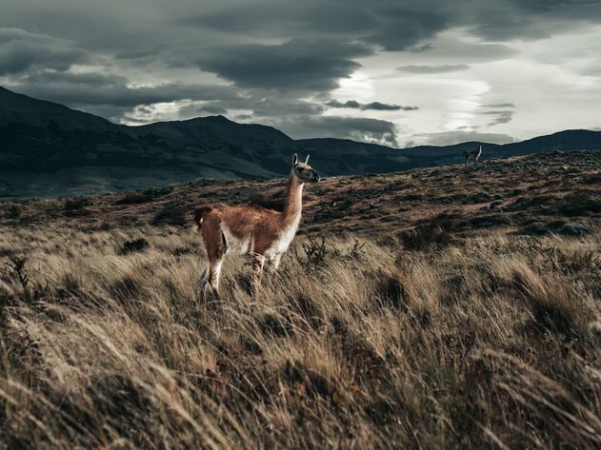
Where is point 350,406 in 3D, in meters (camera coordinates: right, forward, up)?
(0.29, 3.18, -1.08)

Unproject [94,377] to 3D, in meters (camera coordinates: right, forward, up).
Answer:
(-1.42, 3.74, -1.05)

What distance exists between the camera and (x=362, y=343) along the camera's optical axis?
4517 millimetres

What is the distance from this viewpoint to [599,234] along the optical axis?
1751 centimetres

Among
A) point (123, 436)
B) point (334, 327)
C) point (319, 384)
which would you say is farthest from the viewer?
point (334, 327)

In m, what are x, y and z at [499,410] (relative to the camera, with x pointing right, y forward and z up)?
(1.14, 3.06, -1.07)

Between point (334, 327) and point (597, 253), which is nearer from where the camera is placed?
point (334, 327)

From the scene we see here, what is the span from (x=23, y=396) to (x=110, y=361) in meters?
0.65

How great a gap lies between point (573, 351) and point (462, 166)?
4857 cm

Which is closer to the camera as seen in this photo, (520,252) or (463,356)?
(463,356)

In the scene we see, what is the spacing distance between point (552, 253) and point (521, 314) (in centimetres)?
520

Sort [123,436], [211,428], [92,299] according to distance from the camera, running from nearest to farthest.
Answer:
[211,428] → [123,436] → [92,299]

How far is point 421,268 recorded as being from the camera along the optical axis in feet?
25.7

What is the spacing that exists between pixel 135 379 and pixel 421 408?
1.58m

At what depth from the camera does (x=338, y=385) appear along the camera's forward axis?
3.44 metres

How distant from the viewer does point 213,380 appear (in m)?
3.41

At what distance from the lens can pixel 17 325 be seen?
15.1 ft

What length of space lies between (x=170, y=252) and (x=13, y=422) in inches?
564

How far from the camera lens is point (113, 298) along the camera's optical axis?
7439 mm

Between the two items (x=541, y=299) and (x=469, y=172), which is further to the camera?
(x=469, y=172)

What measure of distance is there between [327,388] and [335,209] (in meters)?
29.4

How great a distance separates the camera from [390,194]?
36.5 m

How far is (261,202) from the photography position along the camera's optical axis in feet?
106
